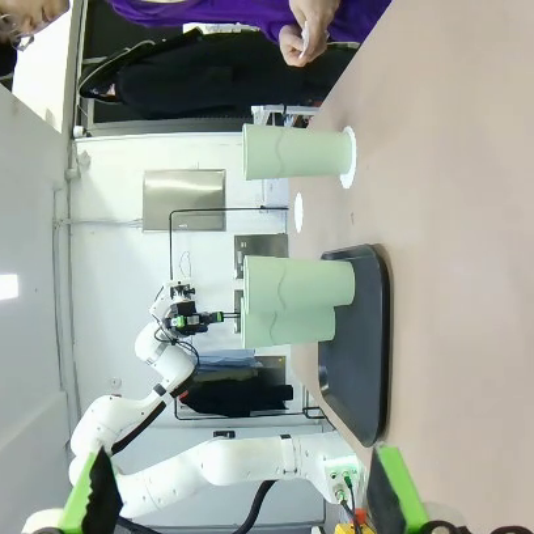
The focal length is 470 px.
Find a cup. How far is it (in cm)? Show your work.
Pixel: (280, 284)
Endpoints: (299, 259), (299, 309)
Size in the image = 309 − 259 = 50 px
Actual size ≈ 7.1 cm
Depth = focal length × actual size / size in the image = 470 × 7.1 / 50 = 66.7 cm
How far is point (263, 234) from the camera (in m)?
4.303
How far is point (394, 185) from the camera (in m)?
0.507
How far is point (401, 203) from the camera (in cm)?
49.3
